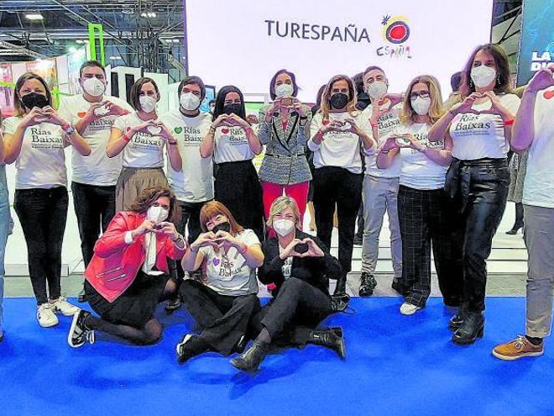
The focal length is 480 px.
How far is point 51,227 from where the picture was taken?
121 inches

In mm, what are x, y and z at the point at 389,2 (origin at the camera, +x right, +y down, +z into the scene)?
(1111, -2022, 4652)

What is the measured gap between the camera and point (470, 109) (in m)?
2.56

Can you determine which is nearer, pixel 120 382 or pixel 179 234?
pixel 120 382

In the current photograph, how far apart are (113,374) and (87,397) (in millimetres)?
218

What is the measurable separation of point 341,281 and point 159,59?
50.2 feet

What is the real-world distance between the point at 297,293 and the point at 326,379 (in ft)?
1.61

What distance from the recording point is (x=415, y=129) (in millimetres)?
3088

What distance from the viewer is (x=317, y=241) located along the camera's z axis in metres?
3.01

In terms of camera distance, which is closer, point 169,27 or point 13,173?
point 13,173

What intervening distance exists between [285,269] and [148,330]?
0.90 meters

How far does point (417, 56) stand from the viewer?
477 cm

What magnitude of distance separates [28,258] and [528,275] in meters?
2.97

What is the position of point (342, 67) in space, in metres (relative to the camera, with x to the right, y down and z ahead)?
(0.66, -1.41, 4.77)

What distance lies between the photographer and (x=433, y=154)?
2.96 meters

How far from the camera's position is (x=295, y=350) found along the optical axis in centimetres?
276

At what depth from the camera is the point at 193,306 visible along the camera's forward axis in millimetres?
2841

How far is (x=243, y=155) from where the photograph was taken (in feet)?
10.8

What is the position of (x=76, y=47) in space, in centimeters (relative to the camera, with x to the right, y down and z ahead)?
(-734, -589, 1777)

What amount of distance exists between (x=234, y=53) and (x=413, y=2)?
72.3 inches

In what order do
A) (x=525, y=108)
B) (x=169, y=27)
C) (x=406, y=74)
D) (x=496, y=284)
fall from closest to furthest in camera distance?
1. (x=525, y=108)
2. (x=496, y=284)
3. (x=406, y=74)
4. (x=169, y=27)

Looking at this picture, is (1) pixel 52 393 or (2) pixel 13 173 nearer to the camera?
(1) pixel 52 393

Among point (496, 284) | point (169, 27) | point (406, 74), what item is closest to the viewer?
point (496, 284)
